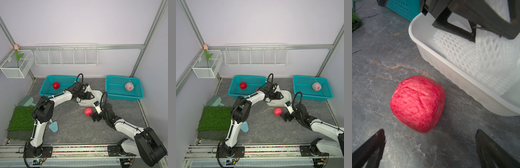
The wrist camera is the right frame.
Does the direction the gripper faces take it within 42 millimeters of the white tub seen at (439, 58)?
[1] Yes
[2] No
2

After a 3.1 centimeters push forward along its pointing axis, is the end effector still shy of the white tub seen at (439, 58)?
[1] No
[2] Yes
2

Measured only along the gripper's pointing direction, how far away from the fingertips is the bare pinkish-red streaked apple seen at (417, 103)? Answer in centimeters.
2.2 centimeters.

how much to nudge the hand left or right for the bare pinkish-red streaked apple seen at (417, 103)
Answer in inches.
Left 0.5 inches.

